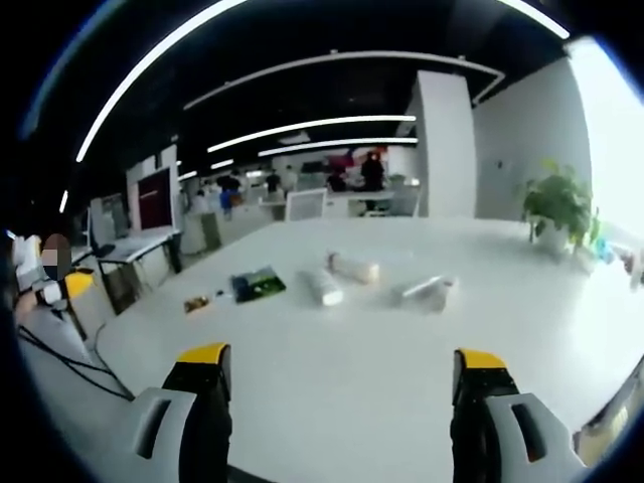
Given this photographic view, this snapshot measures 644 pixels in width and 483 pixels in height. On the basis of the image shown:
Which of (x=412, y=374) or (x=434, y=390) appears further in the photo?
(x=412, y=374)

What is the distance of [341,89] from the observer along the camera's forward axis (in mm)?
3018

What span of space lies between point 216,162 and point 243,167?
0.851 m

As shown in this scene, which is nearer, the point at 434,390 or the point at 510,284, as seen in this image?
the point at 434,390

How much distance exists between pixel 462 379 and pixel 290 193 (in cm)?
187.5

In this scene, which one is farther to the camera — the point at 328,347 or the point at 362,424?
the point at 328,347

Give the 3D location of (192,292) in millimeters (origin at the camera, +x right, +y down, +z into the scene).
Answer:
(-369, 104, 463)

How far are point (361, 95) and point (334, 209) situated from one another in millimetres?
2650

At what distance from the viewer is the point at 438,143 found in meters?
2.322

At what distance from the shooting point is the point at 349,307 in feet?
1.245

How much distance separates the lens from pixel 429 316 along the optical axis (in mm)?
324

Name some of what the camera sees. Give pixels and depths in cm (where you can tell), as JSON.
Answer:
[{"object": "cap", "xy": [428, 292], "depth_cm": 38.3}, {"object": "packet", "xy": [197, 303], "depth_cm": 40.7}, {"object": "plant", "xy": [556, 207]}, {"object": "leaflet", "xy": [258, 285], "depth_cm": 47.8}, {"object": "white bottle", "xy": [324, 286], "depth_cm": 40.6}]

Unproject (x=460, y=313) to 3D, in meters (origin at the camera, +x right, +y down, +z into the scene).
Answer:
(0.219, 0.106, 0.315)

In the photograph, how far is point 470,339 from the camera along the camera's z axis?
0.253m

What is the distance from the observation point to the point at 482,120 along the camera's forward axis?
2507 mm

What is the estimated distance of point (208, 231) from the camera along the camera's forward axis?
3.398 metres

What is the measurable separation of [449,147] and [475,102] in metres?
1.630

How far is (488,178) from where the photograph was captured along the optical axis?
8.719ft
